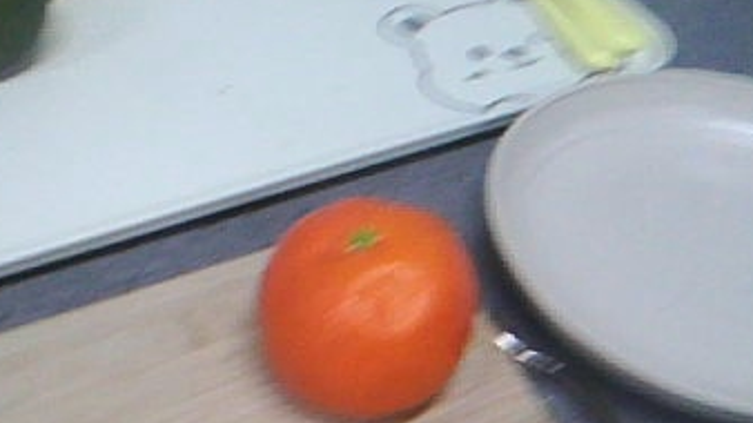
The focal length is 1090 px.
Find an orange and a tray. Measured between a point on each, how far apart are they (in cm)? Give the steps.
Orange: at (370, 279), depth: about 33.2 cm
Tray: at (281, 23), depth: about 54.5 cm
Gap in the image plane: about 13.4 cm
Depth gap = 54.5 - 33.2 = 21.3 cm
Distance = sqrt(gap in the image plane^2 + depth gap^2) = sqrt(13.4^2 + 21.3^2) = 25.2 cm
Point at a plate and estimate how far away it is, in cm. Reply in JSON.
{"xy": [722, 234], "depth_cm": 46.0}
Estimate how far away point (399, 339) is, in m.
0.328
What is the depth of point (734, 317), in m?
0.424
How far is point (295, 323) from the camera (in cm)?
33.6
